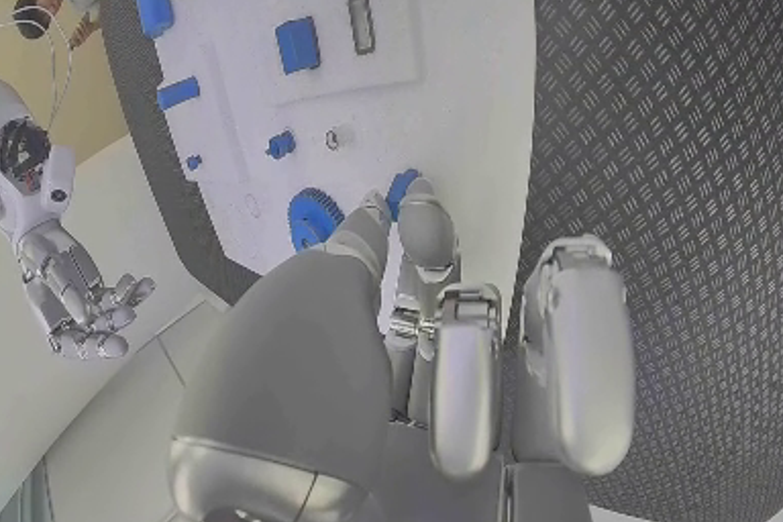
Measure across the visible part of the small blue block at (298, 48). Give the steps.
Real size ≈ 2.1 cm
Edges: (292, 20), (303, 68)
Apparent size = sqrt((303 - 292)^2 + (68 - 20)^2) = 49 px
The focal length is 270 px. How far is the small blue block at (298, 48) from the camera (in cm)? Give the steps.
Distance = focal length * real size / apparent size = 270 * 2.1 / 49 = 11.6 cm
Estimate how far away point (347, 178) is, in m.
0.170
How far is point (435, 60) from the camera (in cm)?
10.4
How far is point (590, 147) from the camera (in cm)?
8.7
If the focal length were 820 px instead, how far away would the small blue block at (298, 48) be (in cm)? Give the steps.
Distance = focal length * real size / apparent size = 820 * 2.1 / 49 = 35.1 cm
